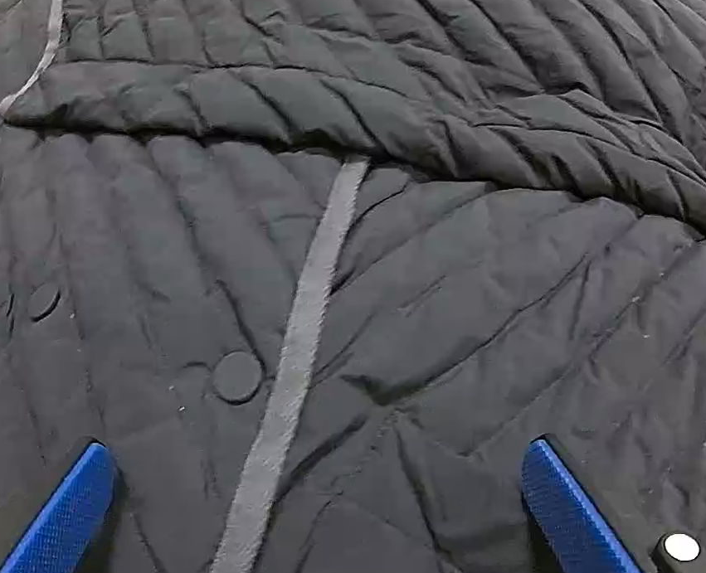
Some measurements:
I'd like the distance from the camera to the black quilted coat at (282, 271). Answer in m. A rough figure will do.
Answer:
0.16 m
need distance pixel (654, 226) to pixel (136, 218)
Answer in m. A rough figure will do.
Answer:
0.19 m
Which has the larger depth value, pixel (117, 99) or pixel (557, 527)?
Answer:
pixel (117, 99)
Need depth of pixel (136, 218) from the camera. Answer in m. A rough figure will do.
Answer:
0.18 m
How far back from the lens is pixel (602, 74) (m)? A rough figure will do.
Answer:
0.19 m
